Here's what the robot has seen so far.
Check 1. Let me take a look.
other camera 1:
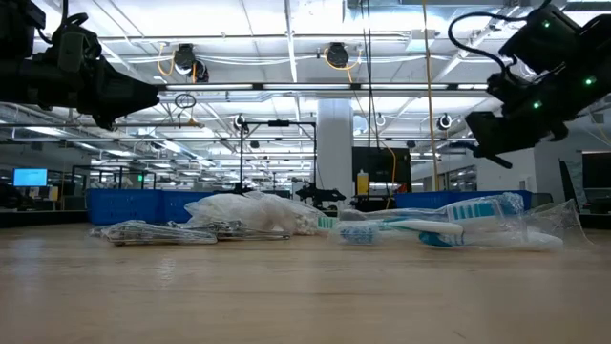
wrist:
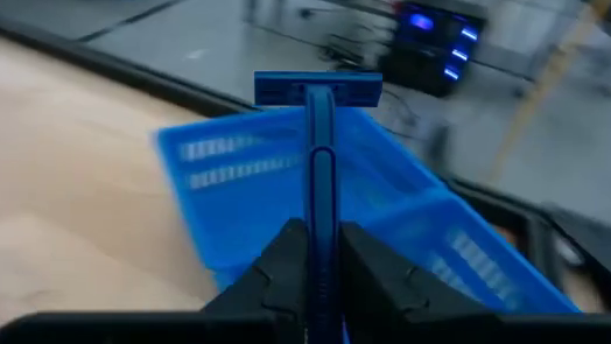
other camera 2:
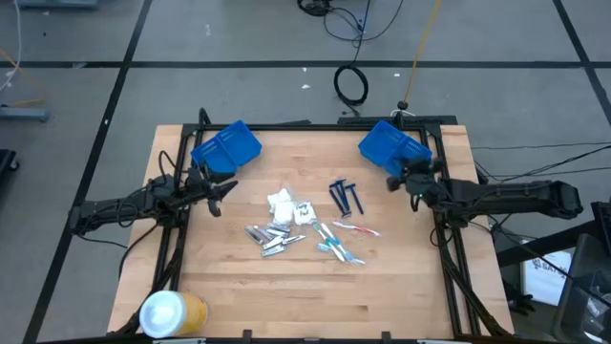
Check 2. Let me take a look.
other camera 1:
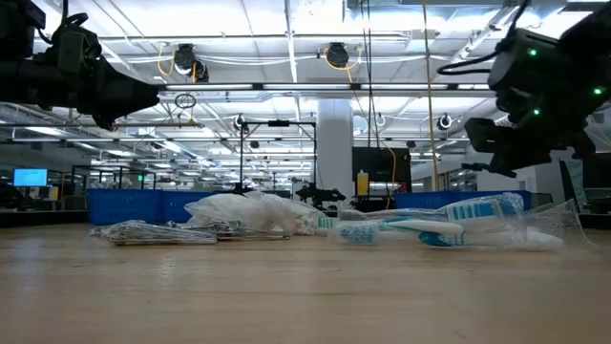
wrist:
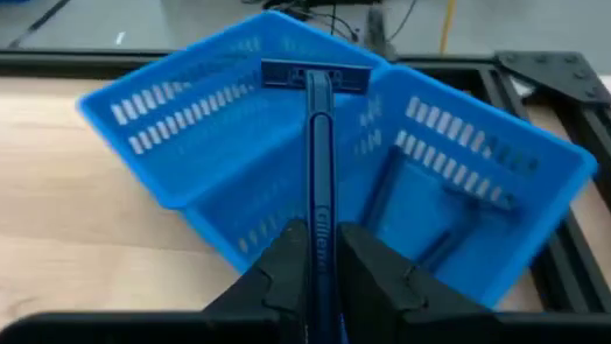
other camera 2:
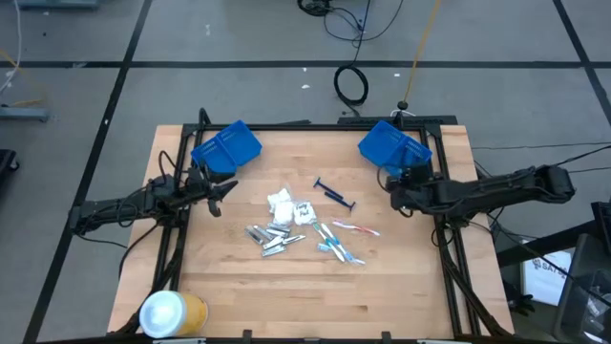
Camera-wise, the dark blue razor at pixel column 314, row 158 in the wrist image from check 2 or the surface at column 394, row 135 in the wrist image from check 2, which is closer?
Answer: The dark blue razor at pixel column 314, row 158 in the wrist image from check 2.
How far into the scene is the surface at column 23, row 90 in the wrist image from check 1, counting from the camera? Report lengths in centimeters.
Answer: 33.4 centimeters.
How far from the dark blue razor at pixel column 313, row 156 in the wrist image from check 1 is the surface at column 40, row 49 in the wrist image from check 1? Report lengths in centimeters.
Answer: 41.7 centimeters.
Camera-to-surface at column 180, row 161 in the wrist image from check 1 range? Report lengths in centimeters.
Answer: 24.7 centimeters.
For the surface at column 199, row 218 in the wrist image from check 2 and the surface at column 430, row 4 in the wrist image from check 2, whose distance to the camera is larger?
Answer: The surface at column 430, row 4 in the wrist image from check 2.
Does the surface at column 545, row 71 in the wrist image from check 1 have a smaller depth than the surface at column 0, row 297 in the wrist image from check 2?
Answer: No.
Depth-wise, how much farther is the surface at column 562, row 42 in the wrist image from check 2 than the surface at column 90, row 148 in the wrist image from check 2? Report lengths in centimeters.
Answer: 162.0 centimeters.
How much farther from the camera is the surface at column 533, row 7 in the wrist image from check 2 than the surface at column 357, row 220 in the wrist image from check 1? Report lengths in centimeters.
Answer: 191.9 centimeters.
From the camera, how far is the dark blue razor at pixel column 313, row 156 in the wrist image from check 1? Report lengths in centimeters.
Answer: 10.6 centimeters.
